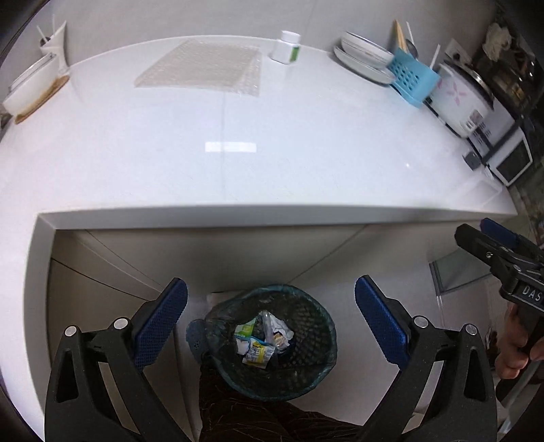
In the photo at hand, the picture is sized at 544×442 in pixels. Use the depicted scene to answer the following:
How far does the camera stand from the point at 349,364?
0.838 metres

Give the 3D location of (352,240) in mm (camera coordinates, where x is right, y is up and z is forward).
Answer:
(141, -30, 339)

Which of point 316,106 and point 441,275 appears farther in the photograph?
point 441,275

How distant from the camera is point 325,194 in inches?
7.07

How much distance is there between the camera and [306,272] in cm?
53.0

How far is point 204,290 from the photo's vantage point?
2.101 feet

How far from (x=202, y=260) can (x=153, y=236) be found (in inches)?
4.77

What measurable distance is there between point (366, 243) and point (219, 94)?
1.152 feet

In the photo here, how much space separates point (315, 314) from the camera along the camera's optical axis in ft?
1.512

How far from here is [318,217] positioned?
0.191 m

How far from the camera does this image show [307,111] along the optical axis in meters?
0.239

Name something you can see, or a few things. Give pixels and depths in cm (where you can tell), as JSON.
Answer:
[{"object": "wooden mat", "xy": [44, 101]}, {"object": "trash", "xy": [261, 346], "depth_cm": 54.0}, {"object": "white counter", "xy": [238, 129], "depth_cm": 19.5}]

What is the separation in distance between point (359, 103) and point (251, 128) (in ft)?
0.745

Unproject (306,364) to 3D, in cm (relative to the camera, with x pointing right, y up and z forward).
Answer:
(9.2, -35.5, 43.6)

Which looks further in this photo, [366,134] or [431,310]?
[431,310]

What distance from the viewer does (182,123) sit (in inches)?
7.33

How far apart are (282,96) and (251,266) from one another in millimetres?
302

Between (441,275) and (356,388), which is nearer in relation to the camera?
(356,388)
